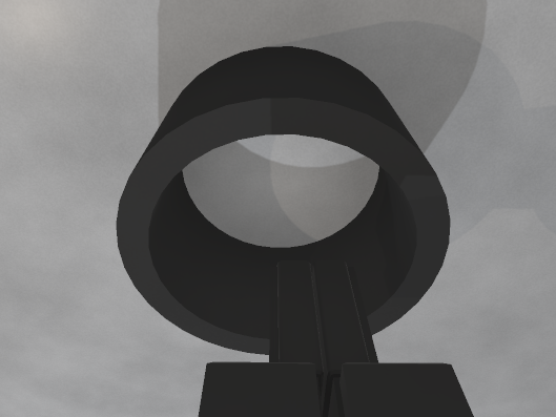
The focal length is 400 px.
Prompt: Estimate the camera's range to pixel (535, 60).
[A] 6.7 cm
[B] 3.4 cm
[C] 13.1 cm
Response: [C]

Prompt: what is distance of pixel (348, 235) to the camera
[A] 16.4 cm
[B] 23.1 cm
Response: [A]

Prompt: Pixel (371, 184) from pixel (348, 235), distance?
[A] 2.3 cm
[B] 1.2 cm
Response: [A]

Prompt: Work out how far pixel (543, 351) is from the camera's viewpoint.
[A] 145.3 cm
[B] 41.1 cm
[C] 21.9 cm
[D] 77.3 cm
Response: [C]

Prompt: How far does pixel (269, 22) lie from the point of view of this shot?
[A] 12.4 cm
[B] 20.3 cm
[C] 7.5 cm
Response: [A]

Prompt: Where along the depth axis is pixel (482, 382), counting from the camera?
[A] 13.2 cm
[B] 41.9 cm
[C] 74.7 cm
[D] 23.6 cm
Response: [D]

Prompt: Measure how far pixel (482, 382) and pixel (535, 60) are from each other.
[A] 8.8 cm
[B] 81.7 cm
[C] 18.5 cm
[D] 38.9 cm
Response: [C]

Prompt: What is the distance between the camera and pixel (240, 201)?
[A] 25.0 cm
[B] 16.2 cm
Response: [B]

